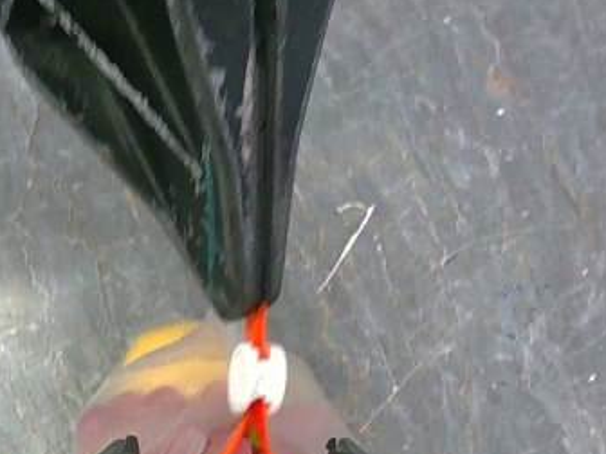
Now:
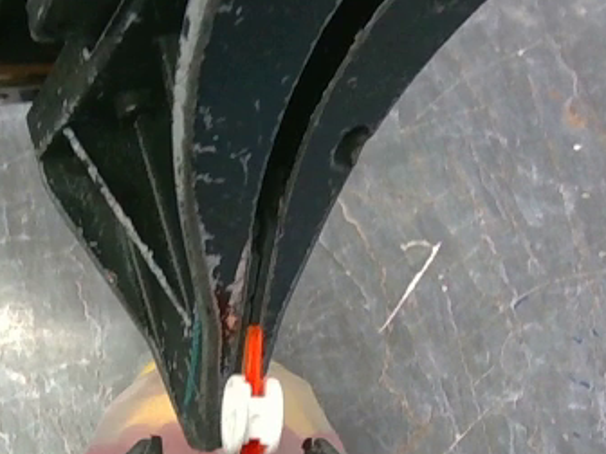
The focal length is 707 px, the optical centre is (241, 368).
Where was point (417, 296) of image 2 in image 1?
[354, 256]
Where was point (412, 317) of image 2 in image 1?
[349, 277]
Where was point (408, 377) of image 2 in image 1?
[347, 333]
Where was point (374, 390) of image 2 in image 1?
[315, 346]
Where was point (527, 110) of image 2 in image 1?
[453, 76]
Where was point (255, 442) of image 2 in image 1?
moved
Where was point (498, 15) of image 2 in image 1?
out of view
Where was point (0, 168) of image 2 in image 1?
out of view
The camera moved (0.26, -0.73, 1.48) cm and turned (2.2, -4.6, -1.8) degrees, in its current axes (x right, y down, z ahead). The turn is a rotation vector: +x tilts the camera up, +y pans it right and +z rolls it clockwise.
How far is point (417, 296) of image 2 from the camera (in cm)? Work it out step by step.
Match in image 1: (354, 256)
Lens distortion: small
Corrected for the turn = (354, 256) rotated by (-2.2, 4.6, 1.8) degrees = (415, 287)
Shift in y = 287 - 296 = -9 px, too small to triangulate
Estimated depth: about 41.8 cm
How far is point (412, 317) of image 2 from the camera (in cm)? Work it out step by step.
Match in image 1: (349, 277)
Lens distortion: small
Corrected for the turn = (349, 277) rotated by (-2.2, 4.6, 1.8) degrees = (410, 308)
Shift in y = 308 - 317 = -9 px, too small to triangulate
Estimated depth: about 41.5 cm
